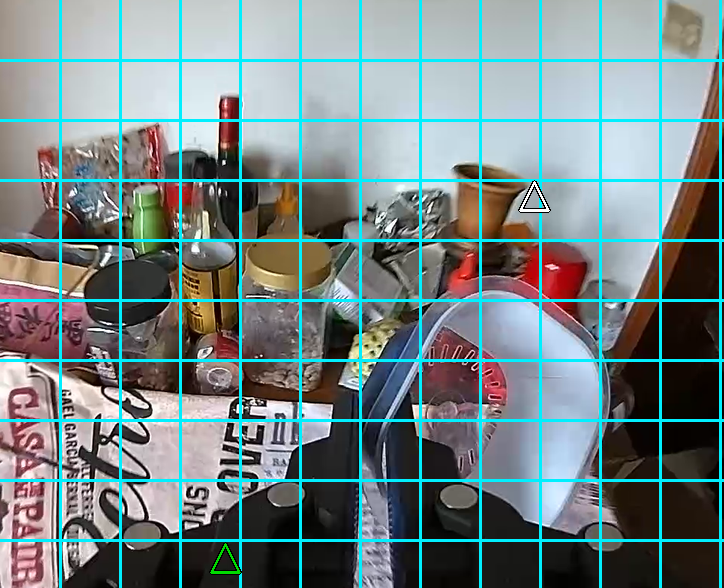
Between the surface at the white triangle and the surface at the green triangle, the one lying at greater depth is the surface at the white triangle.
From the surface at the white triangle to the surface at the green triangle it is 73.3 cm.
